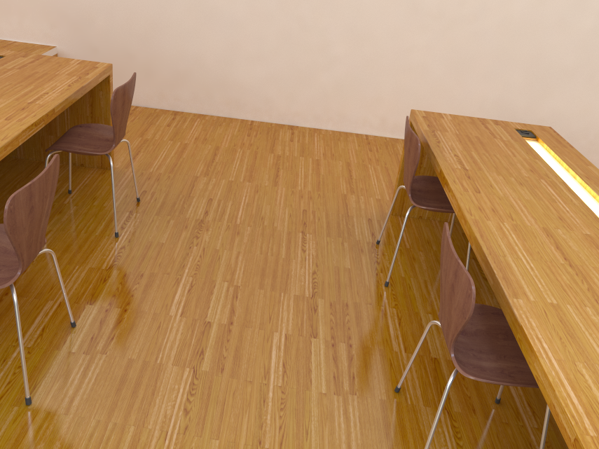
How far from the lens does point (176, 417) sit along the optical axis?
6.38ft

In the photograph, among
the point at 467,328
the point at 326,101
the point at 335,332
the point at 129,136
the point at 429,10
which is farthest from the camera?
the point at 326,101

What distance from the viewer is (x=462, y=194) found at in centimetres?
230

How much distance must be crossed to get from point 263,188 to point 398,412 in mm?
1863

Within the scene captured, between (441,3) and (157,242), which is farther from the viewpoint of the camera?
(441,3)

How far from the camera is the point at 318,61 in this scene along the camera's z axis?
15.1 feet

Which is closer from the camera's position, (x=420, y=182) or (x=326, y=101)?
(x=420, y=182)

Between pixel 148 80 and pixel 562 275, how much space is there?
366cm

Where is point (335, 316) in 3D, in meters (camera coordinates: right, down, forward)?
(0.15, 0.38, 2.55)

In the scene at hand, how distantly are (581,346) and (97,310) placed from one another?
1715mm

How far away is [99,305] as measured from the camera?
2.42m

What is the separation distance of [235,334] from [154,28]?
9.66 ft

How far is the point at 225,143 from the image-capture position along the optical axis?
14.0ft

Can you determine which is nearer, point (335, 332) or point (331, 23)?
point (335, 332)

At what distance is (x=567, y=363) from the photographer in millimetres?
1434

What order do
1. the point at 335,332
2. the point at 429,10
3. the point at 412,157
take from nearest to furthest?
1. the point at 335,332
2. the point at 412,157
3. the point at 429,10

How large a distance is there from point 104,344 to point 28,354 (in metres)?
0.25

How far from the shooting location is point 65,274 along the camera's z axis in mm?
2591

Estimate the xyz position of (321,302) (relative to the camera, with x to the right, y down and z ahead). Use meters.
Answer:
(0.09, 0.33, 2.63)

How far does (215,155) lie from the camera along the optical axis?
13.2ft

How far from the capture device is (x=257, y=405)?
2.04m

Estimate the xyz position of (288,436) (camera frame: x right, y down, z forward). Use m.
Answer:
(-0.04, 0.66, 1.93)

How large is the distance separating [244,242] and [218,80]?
80.8 inches
